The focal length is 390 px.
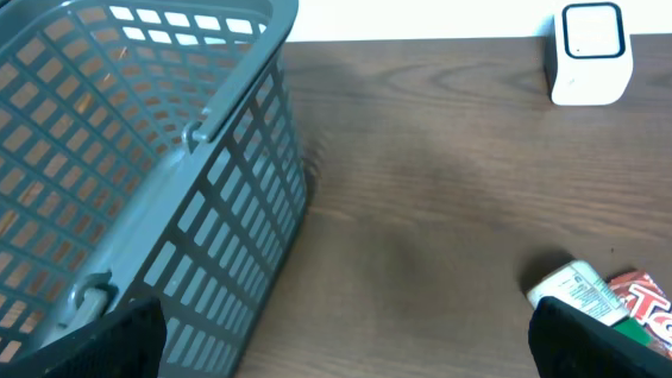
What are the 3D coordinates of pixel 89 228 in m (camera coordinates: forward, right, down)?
(0.473, -0.299, 0.048)

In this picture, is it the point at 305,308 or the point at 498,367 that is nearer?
the point at 498,367

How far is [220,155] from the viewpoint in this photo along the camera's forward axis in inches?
10.28

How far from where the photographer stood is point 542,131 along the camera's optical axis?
0.510 m

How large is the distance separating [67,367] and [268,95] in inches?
9.93

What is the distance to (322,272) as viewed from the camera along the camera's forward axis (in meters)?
0.458

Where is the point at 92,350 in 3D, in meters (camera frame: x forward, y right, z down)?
(0.073, -0.045, 0.030)

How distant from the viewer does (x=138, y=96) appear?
0.471 m

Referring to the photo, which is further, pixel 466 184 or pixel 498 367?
pixel 466 184

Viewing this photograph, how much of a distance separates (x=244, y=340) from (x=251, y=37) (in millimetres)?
303

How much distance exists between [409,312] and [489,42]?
452 millimetres

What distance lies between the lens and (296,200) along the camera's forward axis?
430mm

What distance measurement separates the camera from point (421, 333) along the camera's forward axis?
40.6 centimetres

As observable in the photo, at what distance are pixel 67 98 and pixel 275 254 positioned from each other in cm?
27.2

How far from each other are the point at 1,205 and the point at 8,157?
4.8 centimetres

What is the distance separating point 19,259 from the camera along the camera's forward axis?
0.400m

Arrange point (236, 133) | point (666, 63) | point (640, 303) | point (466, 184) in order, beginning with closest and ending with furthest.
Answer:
1. point (236, 133)
2. point (640, 303)
3. point (466, 184)
4. point (666, 63)

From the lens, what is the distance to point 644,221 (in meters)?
0.426

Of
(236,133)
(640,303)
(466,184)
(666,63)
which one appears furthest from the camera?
(666,63)

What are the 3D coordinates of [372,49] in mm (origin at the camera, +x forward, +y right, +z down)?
(649, 62, -237)

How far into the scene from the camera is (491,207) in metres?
0.465

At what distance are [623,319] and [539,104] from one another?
0.315m
